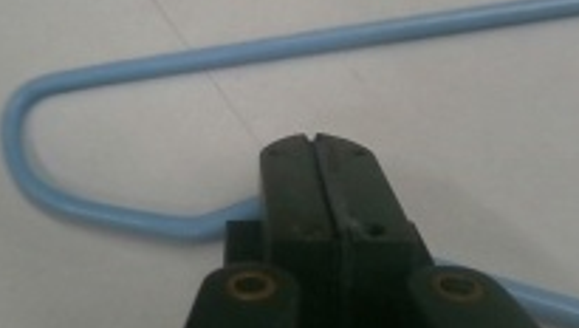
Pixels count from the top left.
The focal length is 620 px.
> Distance of the spot at pixel 9,38 from camera < 9.7 cm? Return a boolean.
False
> Depth reading at the spot at pixel 179,219 in centimetres? Number only.
12.4
> what depth is the spot at pixel 77,309 at
Answer in centimetres. Number only.
12.1
